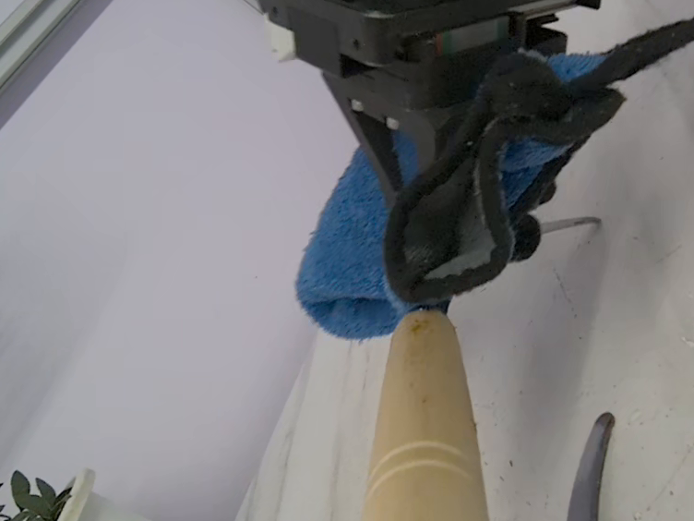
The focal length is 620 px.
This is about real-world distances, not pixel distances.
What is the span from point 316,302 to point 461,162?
0.424 ft

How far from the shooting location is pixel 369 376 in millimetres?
486

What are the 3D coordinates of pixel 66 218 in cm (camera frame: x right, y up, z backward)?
(-26.3, 3.8, -64.6)

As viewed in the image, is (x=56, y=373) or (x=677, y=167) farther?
(x=56, y=373)

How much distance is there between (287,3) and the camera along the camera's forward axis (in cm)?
19.9

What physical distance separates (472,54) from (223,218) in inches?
21.66

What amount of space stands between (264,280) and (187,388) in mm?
135

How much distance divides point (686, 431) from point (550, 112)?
0.11m

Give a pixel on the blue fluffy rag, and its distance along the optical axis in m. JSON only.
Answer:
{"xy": [357, 247], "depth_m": 0.272}

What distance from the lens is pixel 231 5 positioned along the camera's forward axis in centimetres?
79.7

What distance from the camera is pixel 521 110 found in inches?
6.82

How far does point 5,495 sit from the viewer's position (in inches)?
22.20

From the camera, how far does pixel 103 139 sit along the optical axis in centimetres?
68.2

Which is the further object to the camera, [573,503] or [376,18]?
[573,503]

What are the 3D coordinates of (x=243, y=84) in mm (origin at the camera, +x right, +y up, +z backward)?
(-117, 196, -770)

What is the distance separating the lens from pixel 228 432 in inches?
25.36

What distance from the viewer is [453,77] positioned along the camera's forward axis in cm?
18.6

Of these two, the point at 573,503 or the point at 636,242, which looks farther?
the point at 636,242
